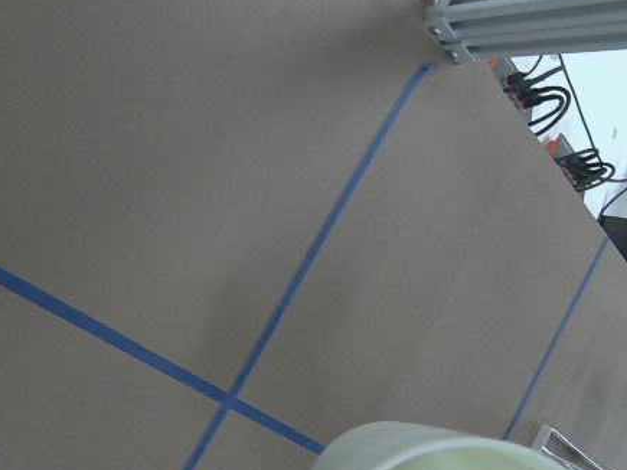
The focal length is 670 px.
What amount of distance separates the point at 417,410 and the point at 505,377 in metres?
0.144

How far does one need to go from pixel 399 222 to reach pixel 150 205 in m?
0.255

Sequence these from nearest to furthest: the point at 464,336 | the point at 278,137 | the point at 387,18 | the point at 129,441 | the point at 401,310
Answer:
1. the point at 129,441
2. the point at 278,137
3. the point at 387,18
4. the point at 401,310
5. the point at 464,336

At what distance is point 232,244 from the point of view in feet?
1.707

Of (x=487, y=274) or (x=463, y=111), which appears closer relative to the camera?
(x=463, y=111)

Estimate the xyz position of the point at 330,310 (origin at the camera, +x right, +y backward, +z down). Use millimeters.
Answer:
(15, -596, 67)

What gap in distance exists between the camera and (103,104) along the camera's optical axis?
1.439 ft

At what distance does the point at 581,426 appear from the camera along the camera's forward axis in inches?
36.00

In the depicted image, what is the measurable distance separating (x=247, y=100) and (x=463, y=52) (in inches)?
8.82

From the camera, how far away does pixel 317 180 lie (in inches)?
22.21

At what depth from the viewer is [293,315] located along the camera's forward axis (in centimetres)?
57.1

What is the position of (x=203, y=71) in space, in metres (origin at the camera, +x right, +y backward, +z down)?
(-0.079, -0.482, -0.119)

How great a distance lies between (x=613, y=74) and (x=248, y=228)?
72.5cm

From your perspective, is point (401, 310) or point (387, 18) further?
point (401, 310)

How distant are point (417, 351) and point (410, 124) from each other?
8.86 inches

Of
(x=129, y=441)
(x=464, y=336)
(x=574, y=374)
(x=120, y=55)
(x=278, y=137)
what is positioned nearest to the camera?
(x=120, y=55)

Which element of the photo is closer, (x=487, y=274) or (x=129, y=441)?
(x=129, y=441)

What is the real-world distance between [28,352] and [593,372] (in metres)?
0.740

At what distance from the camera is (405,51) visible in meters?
0.604

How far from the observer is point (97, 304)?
17.99 inches

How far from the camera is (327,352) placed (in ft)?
1.978

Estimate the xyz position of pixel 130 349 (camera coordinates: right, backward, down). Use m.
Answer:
(-0.133, -0.478, 0.083)

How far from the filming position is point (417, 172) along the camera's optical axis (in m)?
0.638
